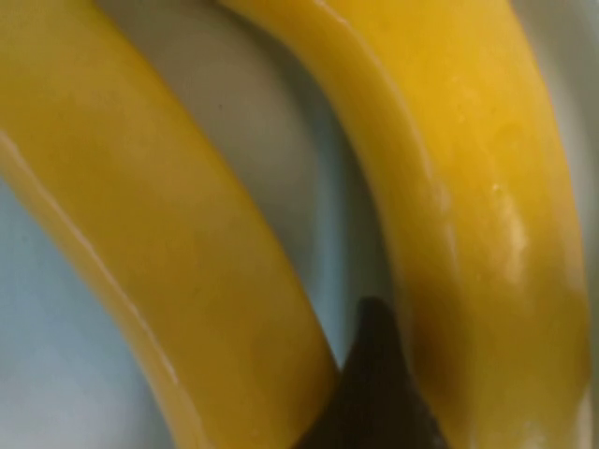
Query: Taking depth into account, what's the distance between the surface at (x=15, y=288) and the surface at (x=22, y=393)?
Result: 2.7 cm
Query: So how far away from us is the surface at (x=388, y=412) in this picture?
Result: 7.6 cm
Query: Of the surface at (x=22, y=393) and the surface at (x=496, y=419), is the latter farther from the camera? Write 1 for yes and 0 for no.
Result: 0
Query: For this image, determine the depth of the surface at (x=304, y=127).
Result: 14.0 cm
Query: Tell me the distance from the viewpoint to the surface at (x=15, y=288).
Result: 13.8 cm
